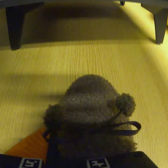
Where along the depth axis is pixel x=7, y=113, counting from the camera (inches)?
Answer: 6.8 in.
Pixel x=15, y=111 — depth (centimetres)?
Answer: 17.5 cm.
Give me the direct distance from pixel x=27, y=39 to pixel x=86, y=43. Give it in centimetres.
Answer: 12.4 cm.
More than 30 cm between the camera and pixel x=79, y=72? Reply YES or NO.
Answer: NO.
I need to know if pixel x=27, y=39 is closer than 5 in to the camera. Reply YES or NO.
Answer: NO.
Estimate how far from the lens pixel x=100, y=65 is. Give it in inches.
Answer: 9.0 in.
